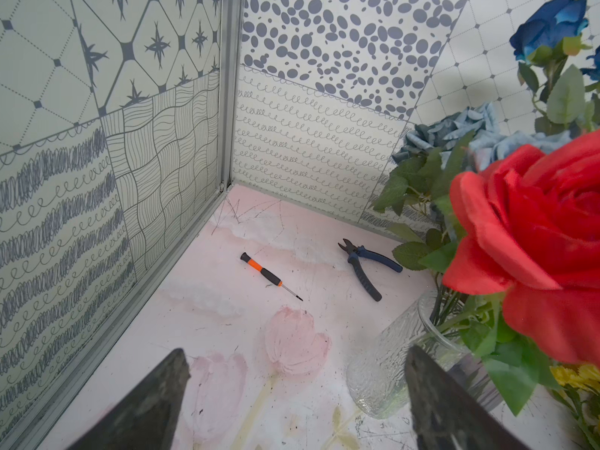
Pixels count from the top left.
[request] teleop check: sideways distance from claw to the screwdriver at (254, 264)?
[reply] Left 8.0 cm
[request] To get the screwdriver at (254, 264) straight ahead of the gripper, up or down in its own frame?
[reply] Down
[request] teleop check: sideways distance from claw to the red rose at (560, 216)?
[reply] Right 9.5 cm
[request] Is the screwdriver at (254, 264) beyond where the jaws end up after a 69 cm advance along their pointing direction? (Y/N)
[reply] N
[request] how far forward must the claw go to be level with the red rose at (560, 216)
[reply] 1.9 cm
